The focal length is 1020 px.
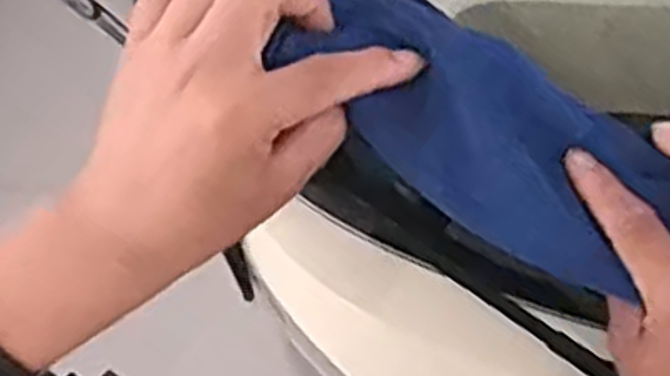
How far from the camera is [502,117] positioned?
0.42m

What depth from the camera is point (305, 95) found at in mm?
396

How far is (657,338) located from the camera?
0.38 m

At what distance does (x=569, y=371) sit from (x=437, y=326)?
0.09 metres

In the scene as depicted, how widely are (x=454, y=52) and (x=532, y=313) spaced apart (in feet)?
0.55

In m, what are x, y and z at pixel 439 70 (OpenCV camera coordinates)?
(0.043, -0.048, 0.424)

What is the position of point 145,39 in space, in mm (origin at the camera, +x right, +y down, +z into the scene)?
(-71, -57, 415)

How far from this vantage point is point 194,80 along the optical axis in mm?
392

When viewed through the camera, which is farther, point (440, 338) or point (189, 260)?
point (440, 338)

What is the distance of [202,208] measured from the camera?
40.5cm

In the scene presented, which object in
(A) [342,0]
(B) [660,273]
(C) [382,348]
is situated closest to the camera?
(B) [660,273]

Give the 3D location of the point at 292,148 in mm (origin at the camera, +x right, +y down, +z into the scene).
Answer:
(-16, -15, 419)

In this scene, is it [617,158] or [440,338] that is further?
[440,338]

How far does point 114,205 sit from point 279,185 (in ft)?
0.20

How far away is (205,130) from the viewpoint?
39.0 centimetres

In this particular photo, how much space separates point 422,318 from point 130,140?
0.30m

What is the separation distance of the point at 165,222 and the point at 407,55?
11.5cm

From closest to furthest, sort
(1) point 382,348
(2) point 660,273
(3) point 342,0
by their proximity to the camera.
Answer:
1. (2) point 660,273
2. (3) point 342,0
3. (1) point 382,348

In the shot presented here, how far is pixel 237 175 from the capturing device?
40.0cm

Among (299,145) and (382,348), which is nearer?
(299,145)

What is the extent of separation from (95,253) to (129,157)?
3.9cm

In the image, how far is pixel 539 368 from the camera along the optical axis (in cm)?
64.7

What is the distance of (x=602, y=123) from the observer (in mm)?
418
